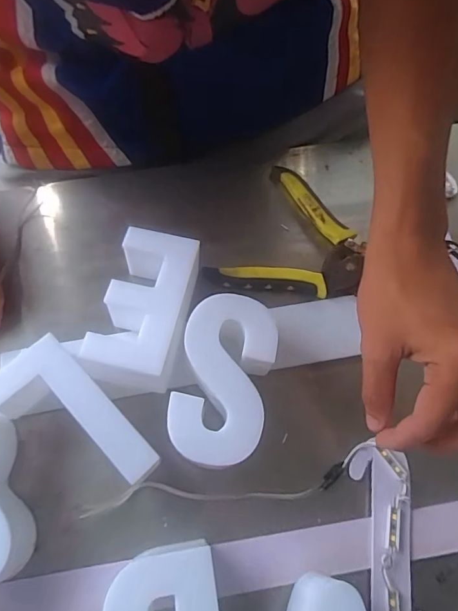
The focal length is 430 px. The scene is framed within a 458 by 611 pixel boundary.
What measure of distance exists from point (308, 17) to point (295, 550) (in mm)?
454

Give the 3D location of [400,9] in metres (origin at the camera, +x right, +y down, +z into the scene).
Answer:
(0.103, -0.177, 0.258)

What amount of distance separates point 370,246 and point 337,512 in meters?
0.174

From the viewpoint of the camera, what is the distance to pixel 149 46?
305 mm

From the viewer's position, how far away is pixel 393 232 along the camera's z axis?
25.5 centimetres

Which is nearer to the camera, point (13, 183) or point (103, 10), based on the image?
point (103, 10)

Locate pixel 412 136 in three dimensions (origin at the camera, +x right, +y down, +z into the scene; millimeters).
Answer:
(109, -100, 258)

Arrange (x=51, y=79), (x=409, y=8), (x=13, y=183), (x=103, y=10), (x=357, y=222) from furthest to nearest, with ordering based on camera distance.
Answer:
(x=357, y=222) → (x=13, y=183) → (x=51, y=79) → (x=103, y=10) → (x=409, y=8)

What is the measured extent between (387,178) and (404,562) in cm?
23.8

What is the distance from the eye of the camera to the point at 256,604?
267 millimetres

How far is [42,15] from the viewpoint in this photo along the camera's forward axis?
1.044 feet

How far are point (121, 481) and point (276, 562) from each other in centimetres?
11.1

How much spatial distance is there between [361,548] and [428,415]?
106 mm

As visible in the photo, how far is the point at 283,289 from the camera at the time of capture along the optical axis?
0.354 m

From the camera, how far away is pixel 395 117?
26.2 cm

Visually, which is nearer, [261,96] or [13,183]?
[13,183]

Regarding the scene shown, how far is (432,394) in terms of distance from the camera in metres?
0.236

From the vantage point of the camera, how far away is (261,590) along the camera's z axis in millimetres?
271

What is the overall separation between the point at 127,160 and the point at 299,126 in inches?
7.01

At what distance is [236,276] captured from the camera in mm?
349

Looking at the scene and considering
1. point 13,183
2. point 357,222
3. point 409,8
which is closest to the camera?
point 409,8

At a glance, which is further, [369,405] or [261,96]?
[261,96]

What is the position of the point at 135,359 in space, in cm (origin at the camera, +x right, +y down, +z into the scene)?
(-6.3, 3.6, 28.8)
